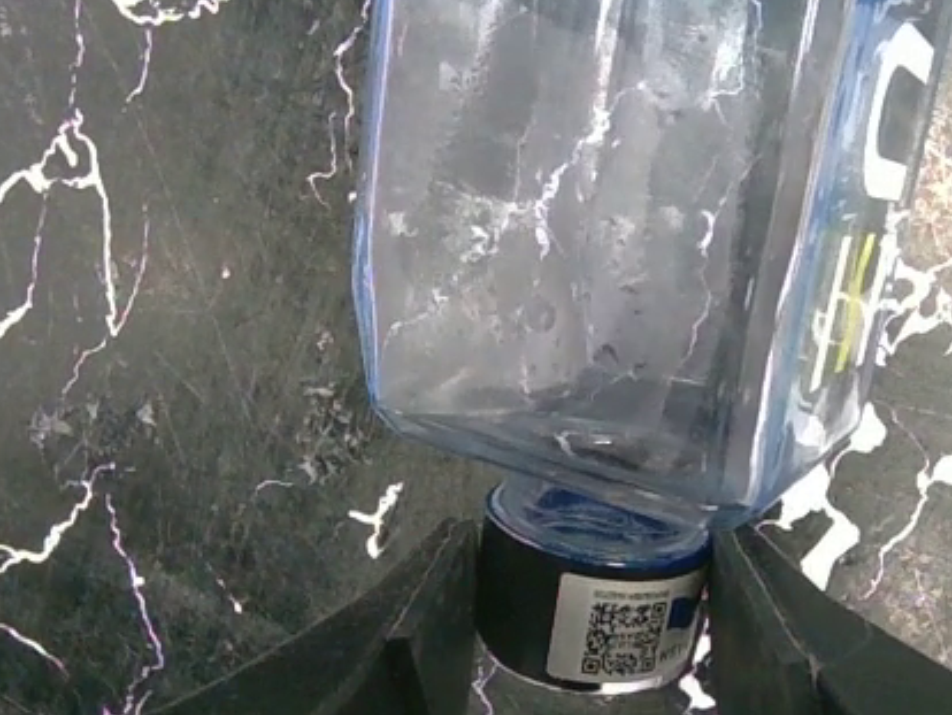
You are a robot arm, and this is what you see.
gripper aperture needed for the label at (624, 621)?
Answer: 1.9 cm
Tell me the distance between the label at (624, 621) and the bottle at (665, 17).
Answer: 7.0 cm
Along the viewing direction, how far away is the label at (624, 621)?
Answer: 12.4 cm
